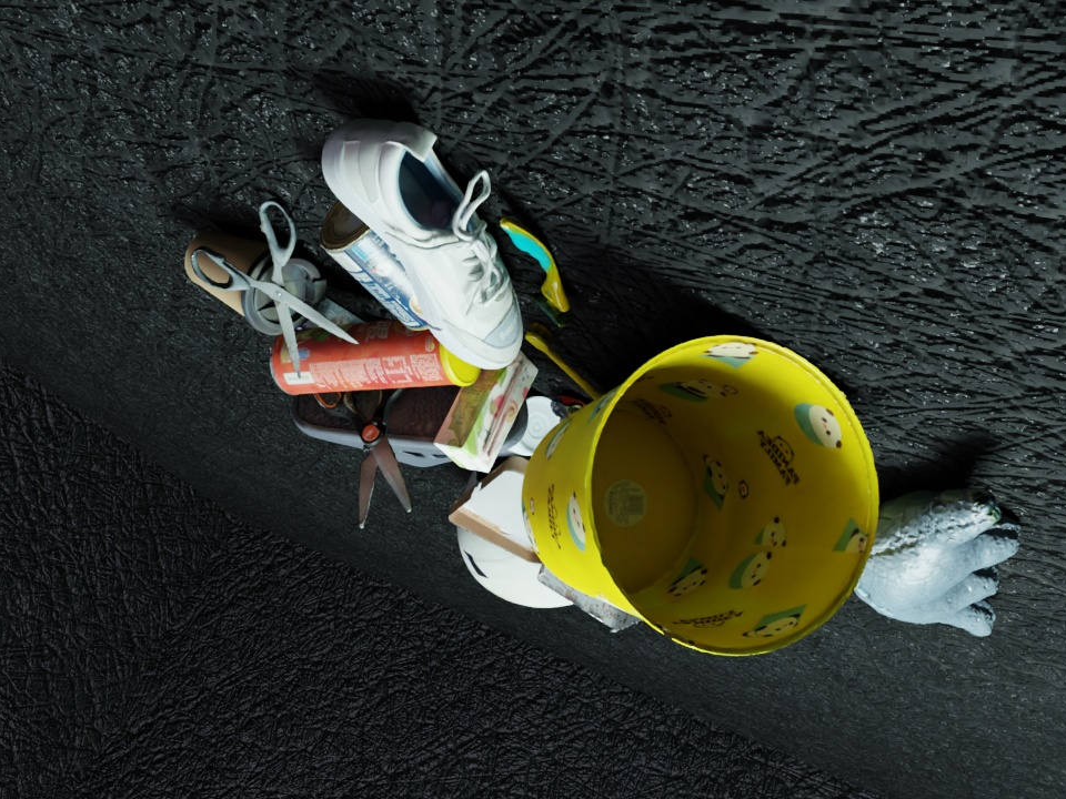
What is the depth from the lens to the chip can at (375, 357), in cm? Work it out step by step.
Edge pixels: (275, 379), (480, 369)
Physical span across the view ~ 20.4 cm
Span in the image = sqrt((480 - 275)**2 + (379 - 369)**2) = 205 px
Focal length ~ 1020 px
Distance from the camera = focal length * physical span / span in the image = 1020 * 20.4 / 205 = 101.5 cm
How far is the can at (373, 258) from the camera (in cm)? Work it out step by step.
Edge pixels: (321, 224), (427, 323)
Physical span across the view ~ 11.8 cm
Span in the image = sqrt((427 - 321)**2 + (323 - 224)**2) = 145 px
Distance from the camera = focal length * physical span / span in the image = 1020 * 11.8 / 145 = 83.0 cm
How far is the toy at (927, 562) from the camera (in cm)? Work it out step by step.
Edge pixels: (961, 489), (919, 624)
Physical span across the view ~ 12.3 cm
Span in the image = sqrt((961 - 919)**2 + (624 - 489)**2) = 141 px
Distance from the camera = focal length * physical span / span in the image = 1020 * 12.3 / 141 = 89.0 cm
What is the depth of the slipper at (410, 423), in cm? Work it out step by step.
Edge pixels: (293, 423), (528, 411)
Physical span across the view ~ 25.2 cm
Span in the image = sqrt((528 - 293)**2 + (423 - 411)**2) = 235 px
Distance from the camera = focal length * physical span / span in the image = 1020 * 25.2 / 235 = 109.4 cm
